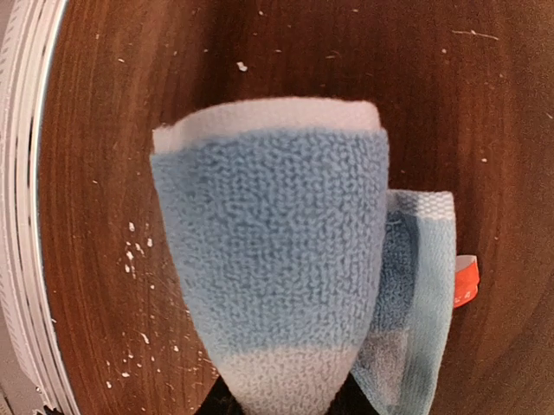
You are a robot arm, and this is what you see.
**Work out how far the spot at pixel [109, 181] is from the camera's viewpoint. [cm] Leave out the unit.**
12.9

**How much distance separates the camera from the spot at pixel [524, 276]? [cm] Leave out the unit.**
7.9

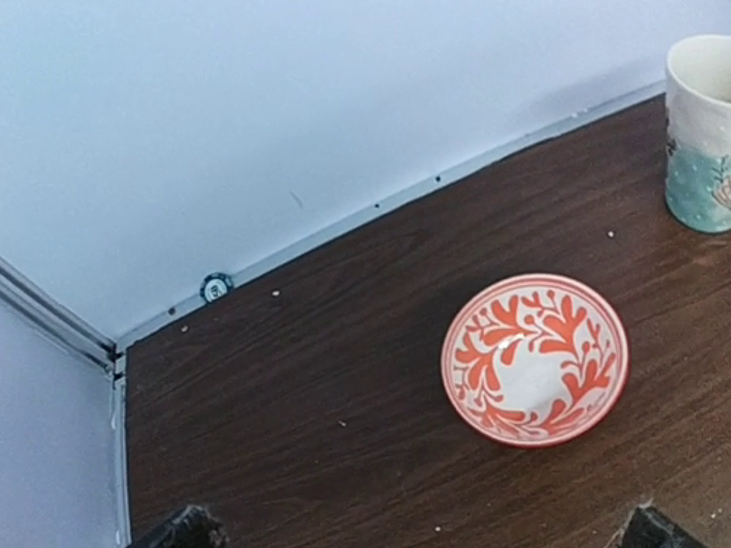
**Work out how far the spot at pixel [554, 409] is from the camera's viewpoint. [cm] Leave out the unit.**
29.2

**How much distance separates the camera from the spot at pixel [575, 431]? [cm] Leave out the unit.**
24.1

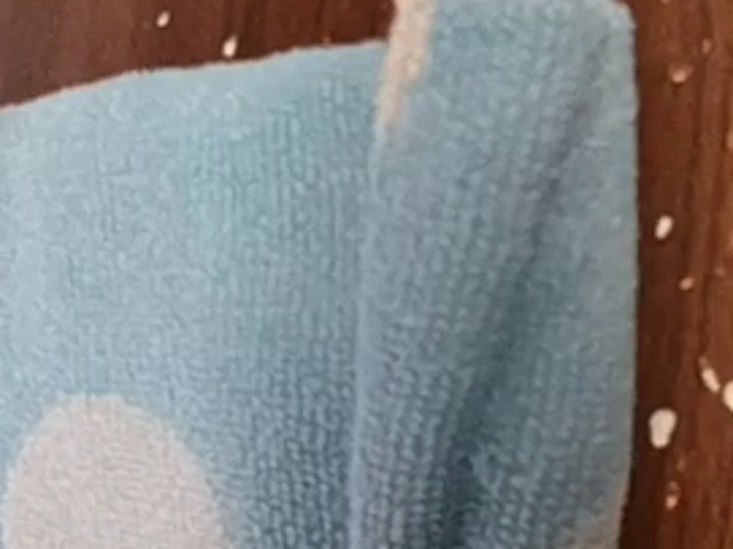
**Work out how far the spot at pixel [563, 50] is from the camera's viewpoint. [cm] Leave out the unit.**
7.7

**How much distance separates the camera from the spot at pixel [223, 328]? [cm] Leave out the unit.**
11.0

